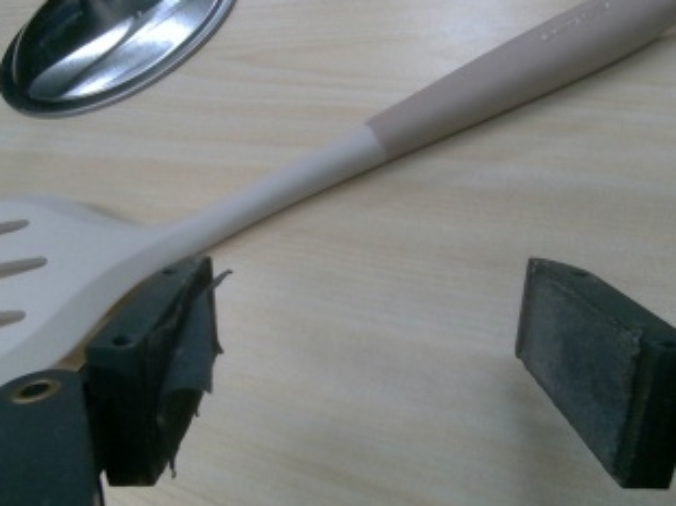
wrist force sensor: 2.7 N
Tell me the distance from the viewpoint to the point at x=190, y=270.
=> 8.8 cm
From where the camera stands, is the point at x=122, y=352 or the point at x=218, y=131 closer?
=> the point at x=122, y=352
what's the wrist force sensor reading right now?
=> it reads 2.7 N
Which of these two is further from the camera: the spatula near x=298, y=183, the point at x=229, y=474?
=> the spatula near x=298, y=183
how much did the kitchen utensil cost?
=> i can't tell what it cost from a photo.
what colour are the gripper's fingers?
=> they're a dark, blackish colour.
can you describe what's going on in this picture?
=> a slotted spatula with a pale head and a darker tan handle lies diagonally across a light wood-look surface. part of a shiny, rounded metal object shows at the top left. two dark gripper fingers are open in the foreground, with nothing held between them.
